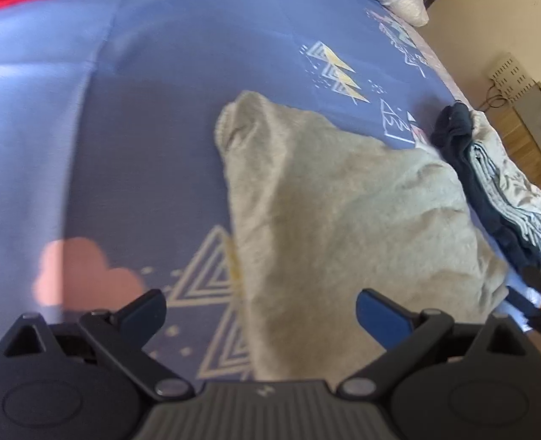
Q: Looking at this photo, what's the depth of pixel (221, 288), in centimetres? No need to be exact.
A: Close to 20 cm.
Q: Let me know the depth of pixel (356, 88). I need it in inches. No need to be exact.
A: Pixel (356, 88) sits about 16 in away.
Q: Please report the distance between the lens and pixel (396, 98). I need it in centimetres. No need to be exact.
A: Around 46 cm.
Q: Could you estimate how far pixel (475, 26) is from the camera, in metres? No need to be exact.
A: Maybe 1.31 m.
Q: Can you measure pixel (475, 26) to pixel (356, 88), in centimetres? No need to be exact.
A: Close to 168 cm.
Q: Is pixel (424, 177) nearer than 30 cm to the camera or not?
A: Yes.
